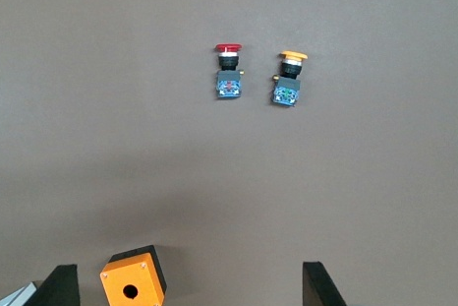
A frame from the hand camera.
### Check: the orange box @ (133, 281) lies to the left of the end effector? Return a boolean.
true

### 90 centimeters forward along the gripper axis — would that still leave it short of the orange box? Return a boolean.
false

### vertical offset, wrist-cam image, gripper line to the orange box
20.1 centimeters down

